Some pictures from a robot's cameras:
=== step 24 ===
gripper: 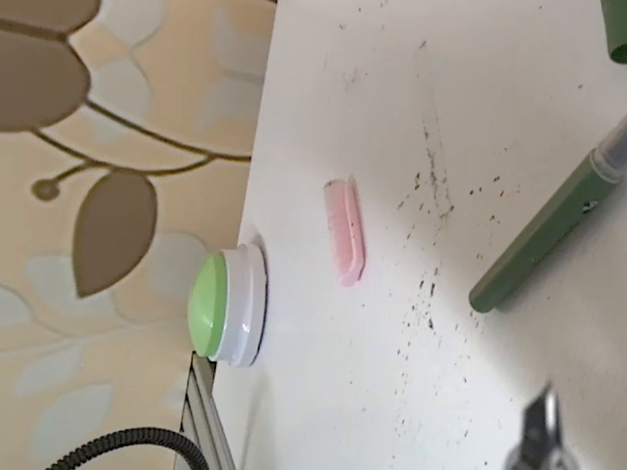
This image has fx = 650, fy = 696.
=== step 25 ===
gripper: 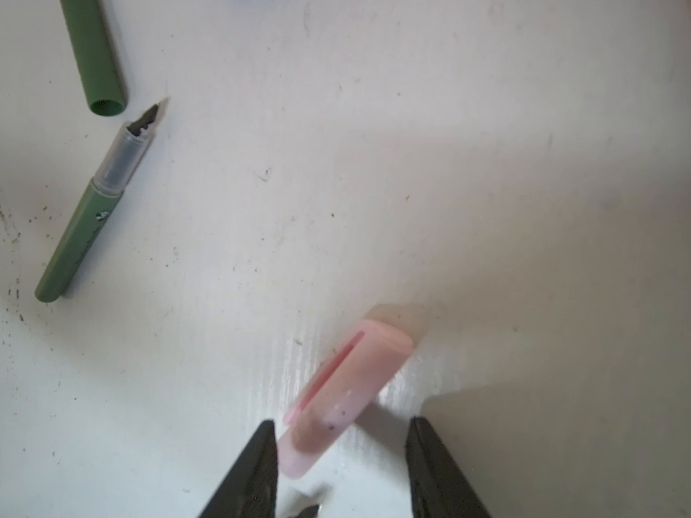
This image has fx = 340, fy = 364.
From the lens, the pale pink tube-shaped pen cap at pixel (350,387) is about 0.095 m away.
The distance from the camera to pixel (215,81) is 0.116 m.
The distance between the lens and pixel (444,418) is 0.096 m.
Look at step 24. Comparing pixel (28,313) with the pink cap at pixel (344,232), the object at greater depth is pixel (28,313).
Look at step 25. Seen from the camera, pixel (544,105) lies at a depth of 0.076 m.
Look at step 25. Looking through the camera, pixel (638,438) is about 0.076 m away.
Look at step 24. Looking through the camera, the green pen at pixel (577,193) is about 0.176 m away.
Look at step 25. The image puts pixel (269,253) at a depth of 0.113 m.
